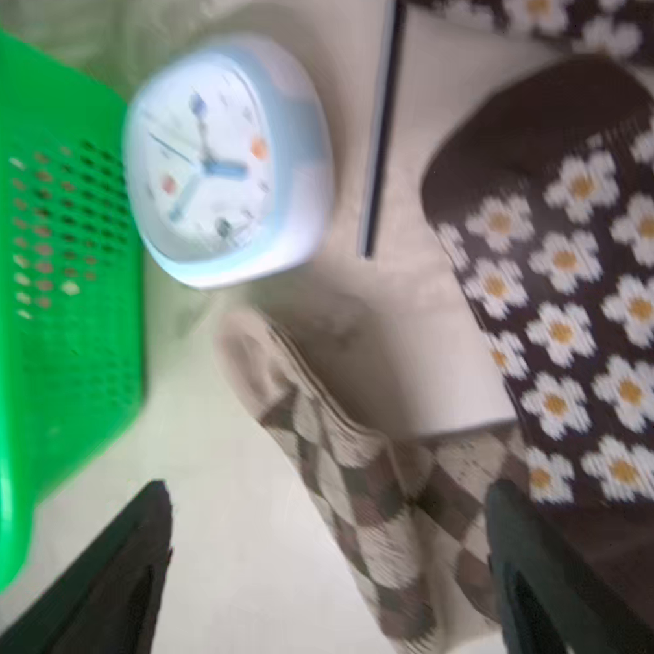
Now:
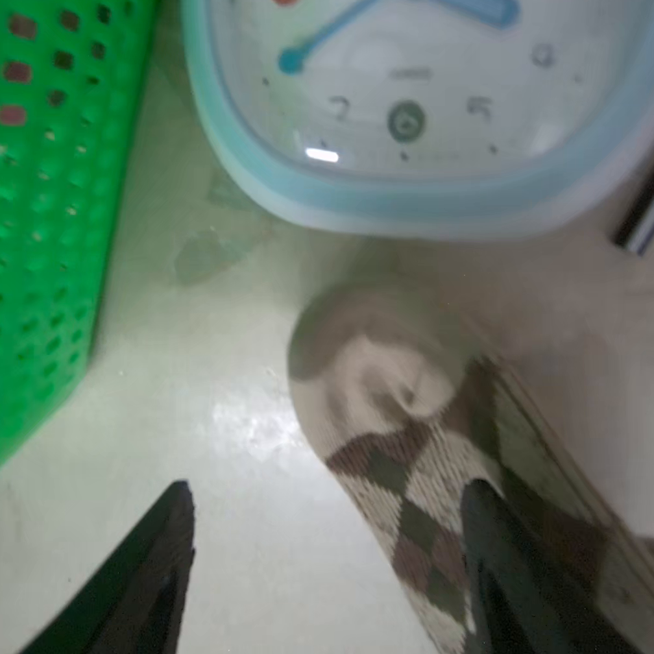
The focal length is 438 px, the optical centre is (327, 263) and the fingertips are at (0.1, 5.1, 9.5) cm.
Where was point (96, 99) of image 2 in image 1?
[112, 255]
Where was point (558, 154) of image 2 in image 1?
[270, 224]
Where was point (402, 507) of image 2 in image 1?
[297, 439]
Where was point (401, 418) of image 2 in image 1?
[288, 385]
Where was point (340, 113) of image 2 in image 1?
[199, 232]
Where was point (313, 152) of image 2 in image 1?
[192, 252]
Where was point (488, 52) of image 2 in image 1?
[241, 190]
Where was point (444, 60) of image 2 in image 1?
[228, 198]
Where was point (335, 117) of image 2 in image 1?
[197, 234]
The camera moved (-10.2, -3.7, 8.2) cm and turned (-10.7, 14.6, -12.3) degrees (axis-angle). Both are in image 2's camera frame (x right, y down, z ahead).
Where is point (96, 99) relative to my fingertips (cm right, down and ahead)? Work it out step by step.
Same point in image 1: (112, 255)
Lens distortion: small
Corrected for the turn = (112, 255) rotated by (10.7, -14.6, 12.3) degrees = (-43, 92)
Parallax in x = -43 − 96 = -139 px
Pixels from centre = -43 − 327 = -370 px
Depth = (focal length × move right − pixels from centre × move ahead) / parallax = (438 × (-10.2) − (-370) × 8.2) / (-139) = (-4467.6 − (-3034)) / (-139) = -1433.6 / (-139) = 10.3 cm
Right of the camera ≈ -5.4 cm
Down from the camera ≈ -3.6 cm
From the fingertips = (right, down, depth) − fingertips = (-5.4, -3.6, 10.3) − (0.1, 5.1, 9.5) = (-5.5, -8.7, 0.8) cm
Would closing now pinch that exact spot? no
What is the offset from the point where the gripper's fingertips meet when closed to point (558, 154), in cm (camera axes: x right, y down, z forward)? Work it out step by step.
Same point in image 1: (270, 224)
Lens distortion: small
Corrected for the turn = (270, 224) rotated by (10.7, -14.6, 12.3) degrees = (166, 108)
Parallax in x = 166 − 558 = -392 px
Pixels from centre = 166 − 327 = -161 px
Depth = (focal length × move right − pixels from centre × move ahead) / parallax = (438 × (-10.2) − (-161) × 8.2) / (-392) = (-4467.6 − (-1320.2)) / (-392) = -3147.4 / (-392) = 8.0 cm
Right of the camera = (x − centre x) × depth / focal length = (558 − 327) × 8.0 / 438 = 4.2 cm
Down from the camera = (y − centre y) × depth / focal length = (154 − 263) × 8.0 / 438 = -2.0 cm
From the fingertips = (right, down, depth) − fingertips = (4.2, -2.0, 8.0) − (0.1, 5.1, 9.5) = (4.1, -7.1, -1.5) cm
Would closing now pinch that exact spot? no
